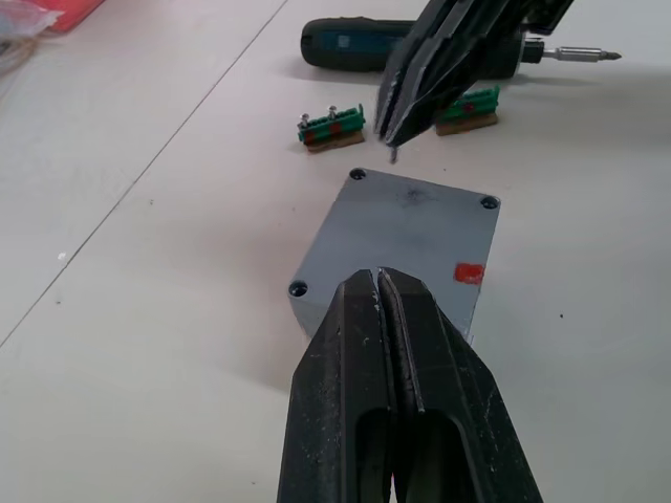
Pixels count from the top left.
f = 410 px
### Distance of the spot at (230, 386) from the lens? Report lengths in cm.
I'd say 20.7 cm.

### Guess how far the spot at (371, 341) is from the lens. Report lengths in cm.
It's about 6.7 cm away.

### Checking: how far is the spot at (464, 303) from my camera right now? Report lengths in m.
0.153 m or so.

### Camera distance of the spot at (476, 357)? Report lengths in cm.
The spot at (476, 357) sits about 6.6 cm away.

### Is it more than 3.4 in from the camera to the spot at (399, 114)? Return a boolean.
True

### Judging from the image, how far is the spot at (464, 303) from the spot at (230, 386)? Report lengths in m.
Roughly 0.124 m in a straight line.

